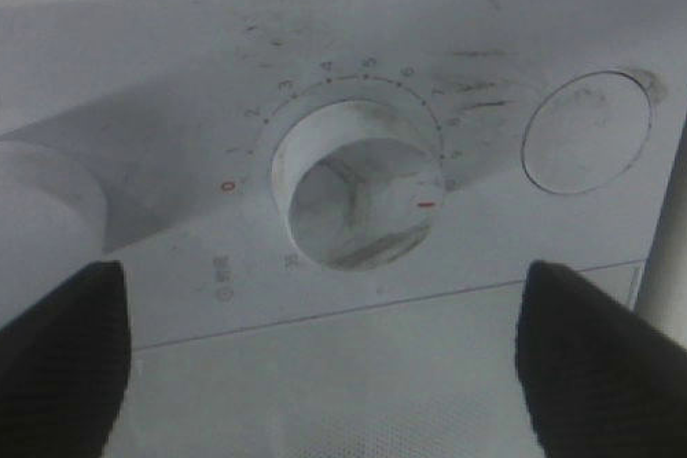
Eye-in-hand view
Question: how wide the knob seen at 356,171 is?
Answer: ~0.04m.

Question: Determine the physical width of the round button seen at 588,129.
Answer: ~0.04m.

